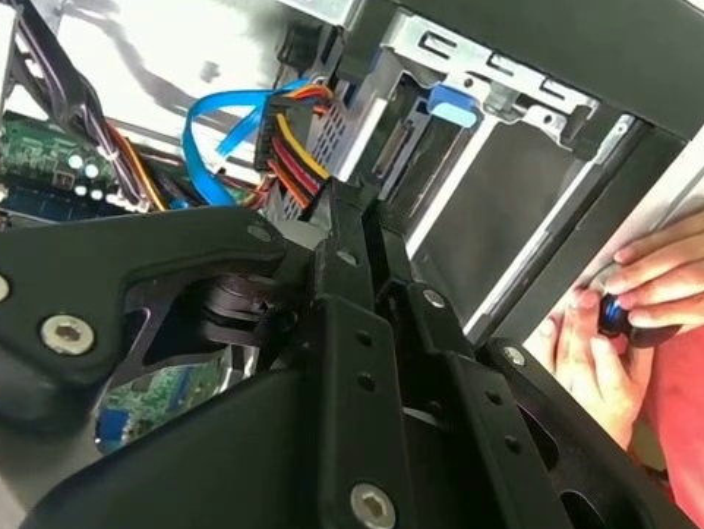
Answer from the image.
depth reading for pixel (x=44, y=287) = 7.5 centimetres
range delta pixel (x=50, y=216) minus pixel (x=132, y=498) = 26.2 centimetres
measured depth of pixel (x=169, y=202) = 30.8 centimetres
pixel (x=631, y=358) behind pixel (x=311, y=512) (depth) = 45.7 centimetres
